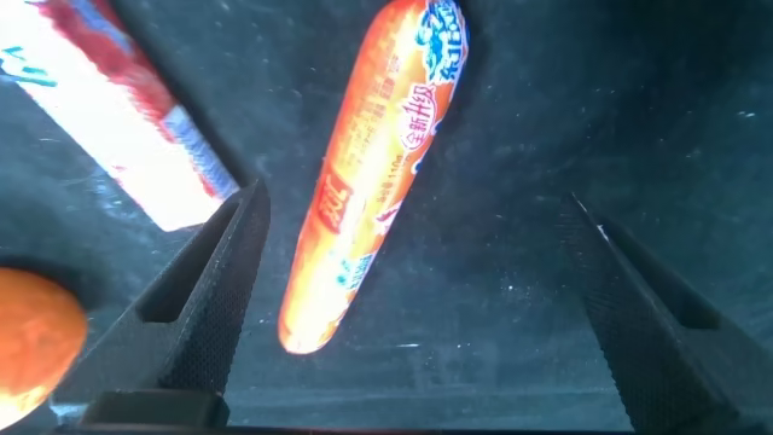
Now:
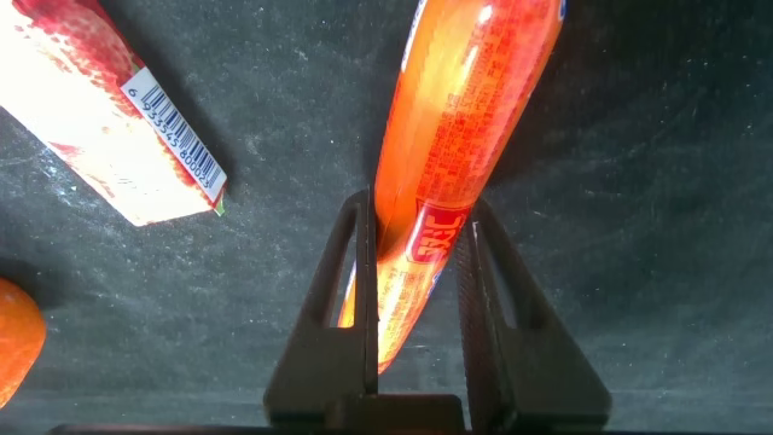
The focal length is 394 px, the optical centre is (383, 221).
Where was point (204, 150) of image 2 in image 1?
[222, 167]
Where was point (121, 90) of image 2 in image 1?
[161, 123]
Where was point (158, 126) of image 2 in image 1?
[188, 149]
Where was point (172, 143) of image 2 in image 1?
[197, 162]
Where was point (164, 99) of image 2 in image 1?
[193, 129]
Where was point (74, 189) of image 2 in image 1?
[118, 203]
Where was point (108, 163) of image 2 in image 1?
[149, 179]
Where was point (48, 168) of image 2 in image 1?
[100, 186]
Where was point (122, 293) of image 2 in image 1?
hidden
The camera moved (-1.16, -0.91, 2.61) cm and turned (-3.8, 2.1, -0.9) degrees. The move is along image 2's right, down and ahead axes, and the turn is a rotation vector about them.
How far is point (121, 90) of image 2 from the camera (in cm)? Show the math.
In image 1: (161, 123)
Lens distortion: small
With the camera's turn undone = (161, 123) rotated by (3.8, -2.1, 0.9) degrees = (139, 88)
Disparity in x = 139 − 121 = 18 px
Pixels from centre = 139 − 383 = -244 px
Depth = (focal length × move right − pixels from centre × move ahead) / disparity = (394 × (-1.16) − (-244) × 2.61) / 18 = (-457.04 − (-636.84)) / 18 = 179.8 / 18 = 10.0 cm
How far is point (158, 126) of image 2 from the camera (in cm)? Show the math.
In image 1: (188, 149)
Lens distortion: small
With the camera's turn undone = (188, 149) rotated by (3.8, -2.1, 0.9) degrees = (168, 117)
Disparity in x = 168 − 158 = 10 px
Pixels from centre = 168 − 383 = -215 px
Depth = (focal length × move right − pixels from centre × move ahead) / disparity = (394 × (-1.16) − (-215) × 2.61) / 10 = (-457.04 − (-561.15)) / 10 = 104.11 / 10 = 10.4 cm
